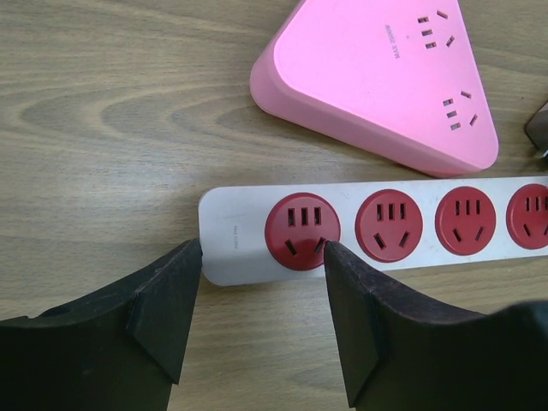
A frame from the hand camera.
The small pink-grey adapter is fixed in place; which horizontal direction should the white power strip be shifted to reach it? right
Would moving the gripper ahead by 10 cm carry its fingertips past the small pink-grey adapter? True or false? true
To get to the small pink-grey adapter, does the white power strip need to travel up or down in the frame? up
